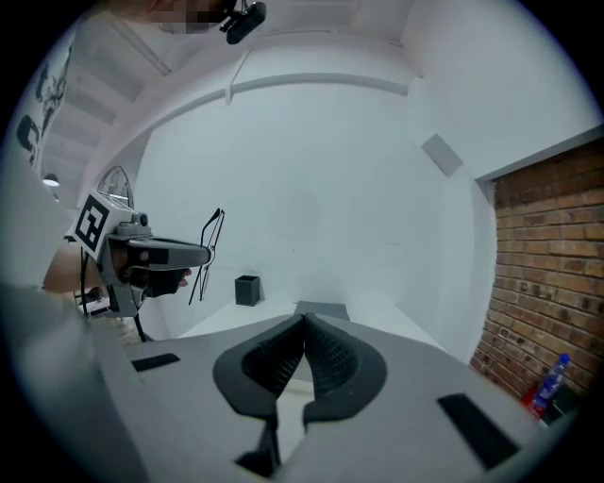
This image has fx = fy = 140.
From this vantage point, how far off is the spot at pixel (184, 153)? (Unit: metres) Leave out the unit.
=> 0.791
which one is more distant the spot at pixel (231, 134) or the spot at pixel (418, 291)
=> spot at pixel (231, 134)
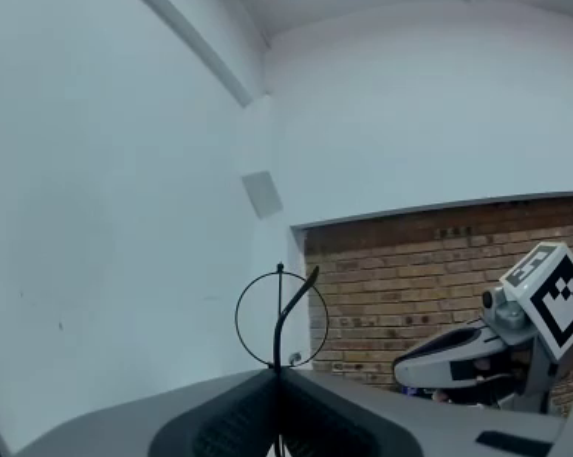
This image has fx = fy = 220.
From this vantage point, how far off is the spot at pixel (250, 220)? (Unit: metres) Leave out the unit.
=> 1.146
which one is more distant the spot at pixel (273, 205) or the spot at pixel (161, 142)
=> spot at pixel (273, 205)
